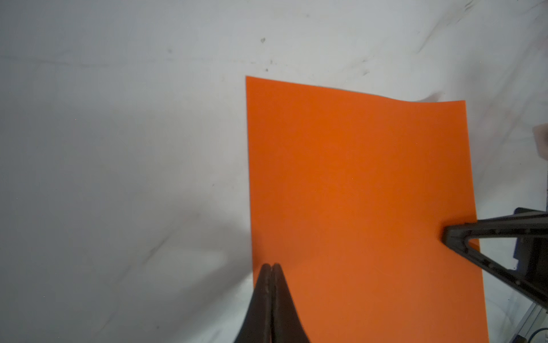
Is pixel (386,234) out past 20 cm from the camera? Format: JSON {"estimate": false}
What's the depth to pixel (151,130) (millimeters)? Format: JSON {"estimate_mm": 80}
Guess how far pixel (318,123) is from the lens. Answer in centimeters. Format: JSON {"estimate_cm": 11.7}
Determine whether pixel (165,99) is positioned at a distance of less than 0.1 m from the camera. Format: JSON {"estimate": true}
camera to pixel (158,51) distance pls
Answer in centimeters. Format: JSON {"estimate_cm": 7.9}
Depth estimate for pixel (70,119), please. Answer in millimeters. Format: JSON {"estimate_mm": 69}
